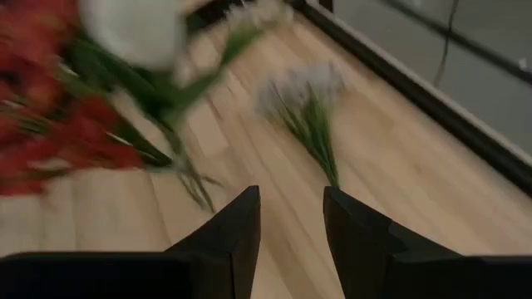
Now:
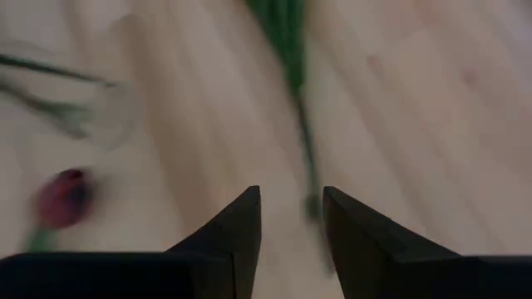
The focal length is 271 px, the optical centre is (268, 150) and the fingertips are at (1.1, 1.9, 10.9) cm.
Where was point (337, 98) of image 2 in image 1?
[355, 183]
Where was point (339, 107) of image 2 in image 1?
[358, 188]
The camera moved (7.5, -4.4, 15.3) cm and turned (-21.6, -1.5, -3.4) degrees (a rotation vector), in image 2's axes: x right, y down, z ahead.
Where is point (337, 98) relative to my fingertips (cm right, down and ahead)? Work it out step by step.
In image 1: (355, 183)
Lens distortion: small
With the camera's turn undone = (355, 183) rotated by (21.6, 1.5, 3.4) degrees = (366, 85)
Shift in x = 366 - 337 = 29 px
Pixels from centre = 366 - 268 = 98 px
Depth = (focal length × move right - pixels from centre × move ahead) / shift = (271 × 7.5 - 98 × 15.3) / 29 = (2032.5 - 1499.4) / 29 = 533.1 / 29 = 18.4 cm
Right of the camera = (x - centre x) × depth / focal length = (337 - 268) × 18.4 / 271 = 4.7 cm
Down from the camera = (y - centre y) × depth / focal length = (98 - 150) × 18.4 / 271 = -3.5 cm
Offset = (right, down, depth) - fingertips = (4.7, -3.5, 18.4) - (1.1, 1.9, 10.9) = (3.6, -5.4, 7.5) cm
Would closing now pinch that exact spot? no
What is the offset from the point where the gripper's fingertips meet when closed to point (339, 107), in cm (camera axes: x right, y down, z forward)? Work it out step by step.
In image 1: (358, 188)
Lens distortion: small
With the camera's turn undone = (358, 188) rotated by (21.6, 1.5, 3.4) degrees = (368, 90)
Shift in x = 368 - 339 = 29 px
Pixels from centre = 368 - 268 = 100 px
Depth = (focal length × move right - pixels from centre × move ahead) / shift = (271 × 7.5 - 100 × 15.3) / 29 = (2032.5 - 1530) / 29 = 502.5 / 29 = 17.3 cm
Right of the camera = (x - centre x) × depth / focal length = (339 - 268) × 17.3 / 271 = 4.5 cm
Down from the camera = (y - centre y) × depth / focal length = (107 - 150) × 17.3 / 271 = -2.7 cm
Offset = (right, down, depth) - fingertips = (4.5, -2.7, 17.3) - (1.1, 1.9, 10.9) = (3.4, -4.6, 6.4) cm
Would closing now pinch that exact spot? no
